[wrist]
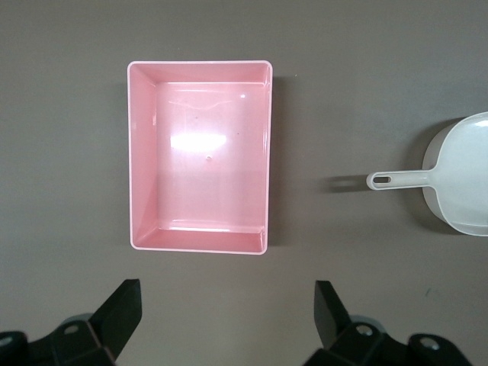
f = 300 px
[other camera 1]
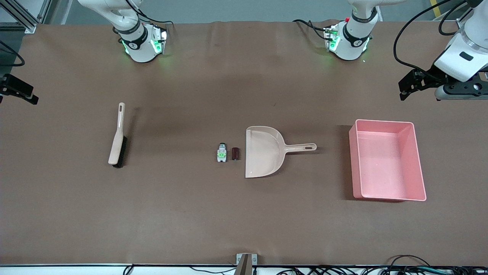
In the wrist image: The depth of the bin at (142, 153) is 55 cm.
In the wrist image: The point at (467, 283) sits 59 cm from the camera.
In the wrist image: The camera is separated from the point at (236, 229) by 61 cm.
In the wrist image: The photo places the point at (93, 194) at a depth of 62 cm.
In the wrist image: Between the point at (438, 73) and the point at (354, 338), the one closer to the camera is the point at (354, 338).
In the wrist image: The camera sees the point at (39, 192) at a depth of 63 cm.
